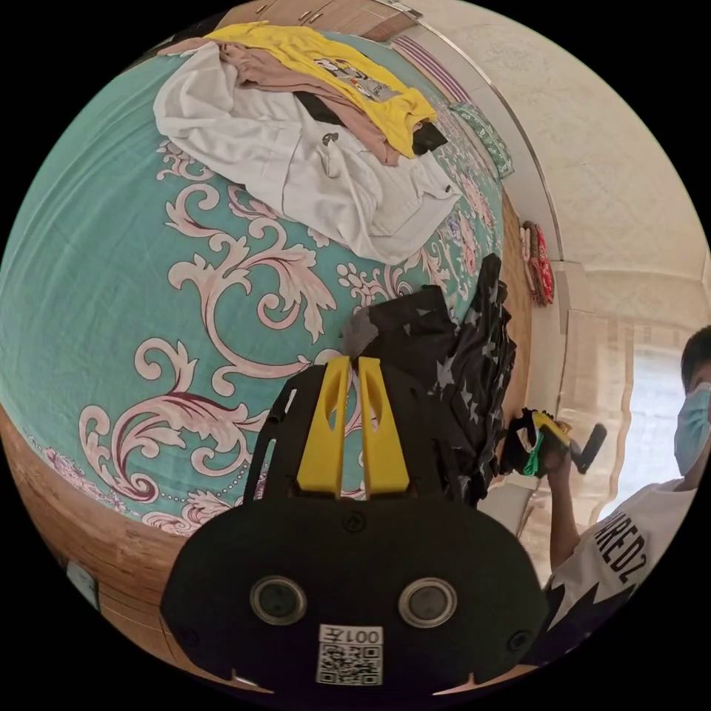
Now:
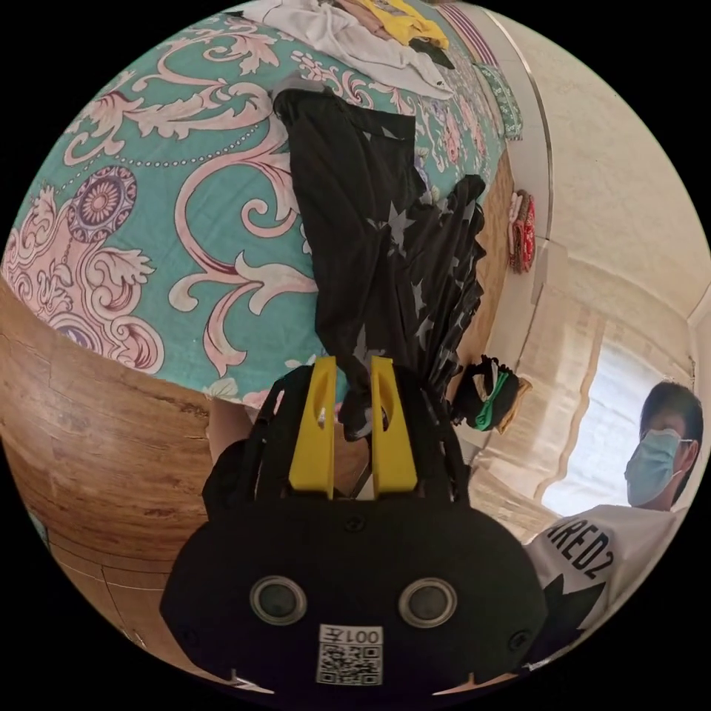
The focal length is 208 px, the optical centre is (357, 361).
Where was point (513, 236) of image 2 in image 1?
[531, 274]
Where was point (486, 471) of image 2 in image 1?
[542, 510]
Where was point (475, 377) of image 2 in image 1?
[519, 431]
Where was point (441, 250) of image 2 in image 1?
[474, 373]
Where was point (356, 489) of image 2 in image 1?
hidden
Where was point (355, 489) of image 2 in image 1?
hidden
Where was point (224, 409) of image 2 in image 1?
hidden
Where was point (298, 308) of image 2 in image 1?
hidden
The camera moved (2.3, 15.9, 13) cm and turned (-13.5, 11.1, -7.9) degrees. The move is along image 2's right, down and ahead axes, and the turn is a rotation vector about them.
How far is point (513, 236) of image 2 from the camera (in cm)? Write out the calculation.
Match in image 1: (531, 274)
Lens distortion: too large to triangulate
Estimated depth ≈ 115.2 cm
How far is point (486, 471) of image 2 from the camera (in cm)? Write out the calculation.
Match in image 1: (542, 510)
Lens distortion: too large to triangulate
Estimated depth ≈ 120.8 cm
